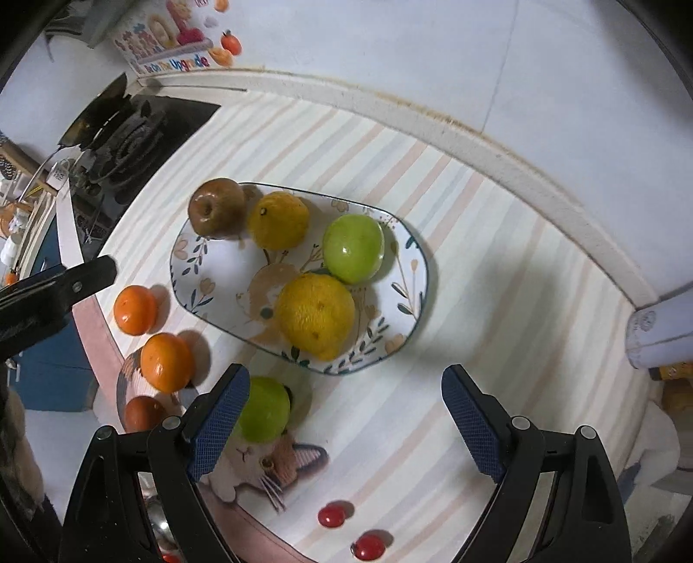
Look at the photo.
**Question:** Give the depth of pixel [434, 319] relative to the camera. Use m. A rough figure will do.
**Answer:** 0.24 meters.

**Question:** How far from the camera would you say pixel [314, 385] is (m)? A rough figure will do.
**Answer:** 0.24 meters.

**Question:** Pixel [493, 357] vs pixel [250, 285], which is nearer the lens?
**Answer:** Pixel [493, 357].

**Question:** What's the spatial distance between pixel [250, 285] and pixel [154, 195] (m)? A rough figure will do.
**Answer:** 0.28 meters.

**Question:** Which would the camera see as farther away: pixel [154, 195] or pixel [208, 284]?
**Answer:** Pixel [154, 195].

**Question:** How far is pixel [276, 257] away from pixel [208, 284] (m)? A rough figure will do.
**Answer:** 0.08 meters.

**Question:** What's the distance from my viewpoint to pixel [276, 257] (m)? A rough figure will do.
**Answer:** 0.27 meters.

